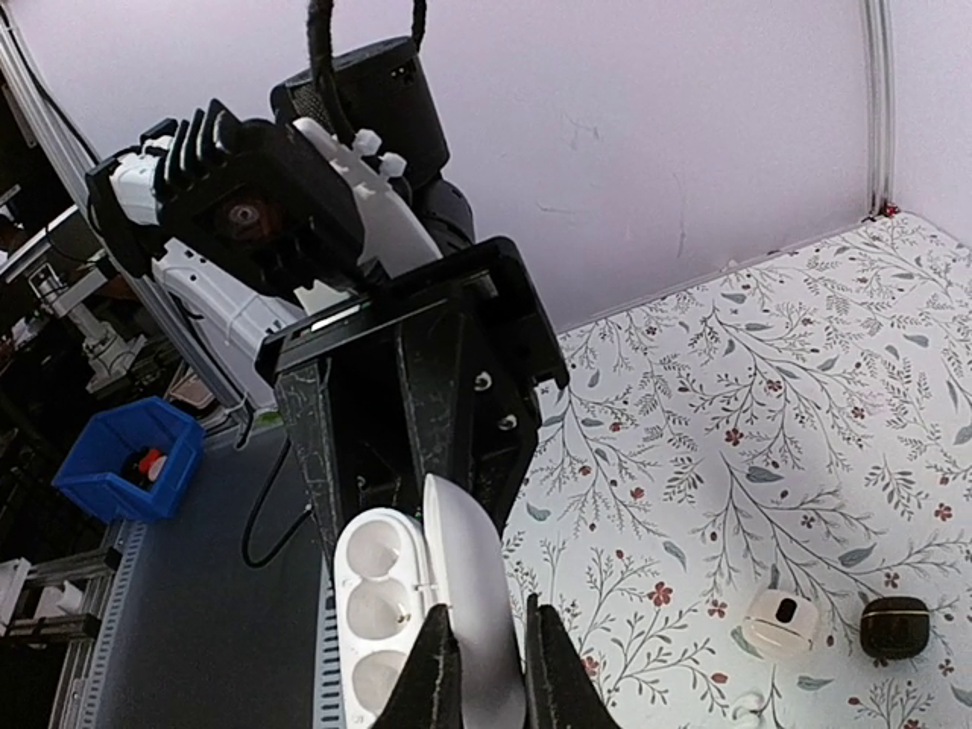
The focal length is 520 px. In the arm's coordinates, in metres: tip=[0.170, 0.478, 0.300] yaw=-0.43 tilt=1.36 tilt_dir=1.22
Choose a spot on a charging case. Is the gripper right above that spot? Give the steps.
Charging case: at (400, 568)
Going straight down, the gripper lands at: (494, 626)
Gap right in the picture ≈ -0.019 m
Gap up in the picture ≈ 0.012 m
Picture right, in the arm's axes = (cos(yaw), sin(yaw)) = (cos(-0.43), sin(-0.43)) = (0.909, -0.417)
Picture up, in the arm's axes = (-sin(yaw), cos(yaw)) = (0.417, 0.909)
Move = gap right * picture right + gap up * picture up = -0.019 * (0.909, -0.417) + 0.012 * (0.417, 0.909) = (-0.012, 0.019) m
Target = tip + move = (0.170, 0.478) + (-0.012, 0.019) = (0.158, 0.497) m
Length of the move = sqrt((-0.012)^2 + 0.019^2) = 0.022 m
Lined up (within 0.02 m)? 0.022 >= 0.02, so no
